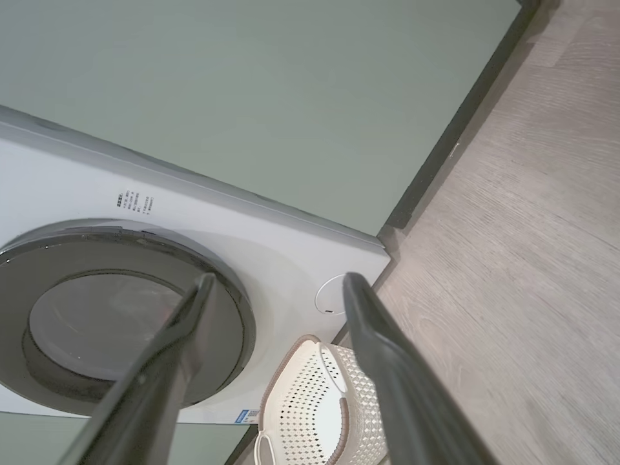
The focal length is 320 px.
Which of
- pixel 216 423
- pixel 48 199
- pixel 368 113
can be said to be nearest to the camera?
pixel 48 199

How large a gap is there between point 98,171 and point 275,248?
0.308m

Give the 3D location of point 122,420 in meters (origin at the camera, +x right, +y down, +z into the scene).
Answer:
(-0.036, 0.037, 0.055)

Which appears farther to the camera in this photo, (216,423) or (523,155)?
(216,423)

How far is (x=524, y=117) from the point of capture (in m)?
0.575

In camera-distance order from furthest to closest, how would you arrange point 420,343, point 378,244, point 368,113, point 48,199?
point 378,244 > point 420,343 > point 368,113 > point 48,199

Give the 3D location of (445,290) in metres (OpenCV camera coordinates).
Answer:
(0.248, 0.108, 0.597)

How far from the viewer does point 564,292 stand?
440mm

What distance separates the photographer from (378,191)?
611mm

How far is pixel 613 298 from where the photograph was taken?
394 millimetres

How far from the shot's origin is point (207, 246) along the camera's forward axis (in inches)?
21.20

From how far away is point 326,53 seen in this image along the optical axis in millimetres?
473

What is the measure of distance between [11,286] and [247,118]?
1.467ft

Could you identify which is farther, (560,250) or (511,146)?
(511,146)

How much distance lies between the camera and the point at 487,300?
526 millimetres

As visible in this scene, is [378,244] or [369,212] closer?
[369,212]

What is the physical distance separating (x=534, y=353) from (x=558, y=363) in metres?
0.030

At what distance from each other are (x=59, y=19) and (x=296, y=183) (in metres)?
0.377

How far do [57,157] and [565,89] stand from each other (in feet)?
2.488

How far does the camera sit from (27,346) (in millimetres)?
516

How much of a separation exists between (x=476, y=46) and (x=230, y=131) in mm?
413

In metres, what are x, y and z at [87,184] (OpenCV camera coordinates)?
(-0.321, -0.071, 0.433)

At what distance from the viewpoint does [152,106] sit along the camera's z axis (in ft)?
1.410
